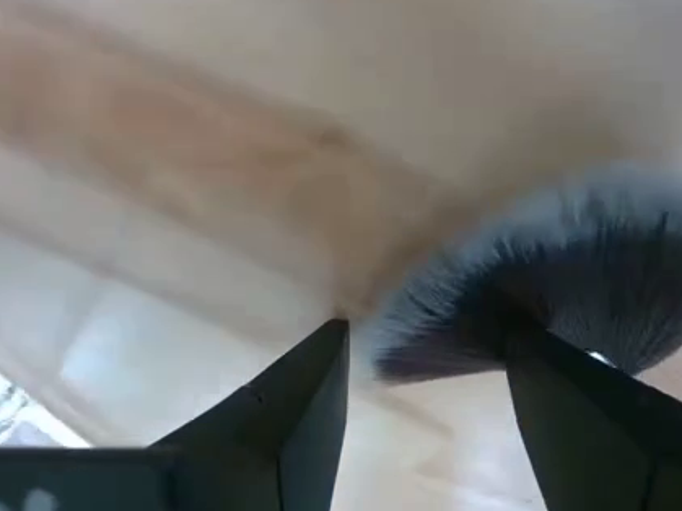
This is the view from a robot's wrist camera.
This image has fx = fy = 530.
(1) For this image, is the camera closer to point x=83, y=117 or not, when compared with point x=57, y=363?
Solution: Yes.
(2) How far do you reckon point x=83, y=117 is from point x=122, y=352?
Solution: 5.3 cm.
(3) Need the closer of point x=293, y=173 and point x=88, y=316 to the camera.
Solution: Point x=293, y=173.
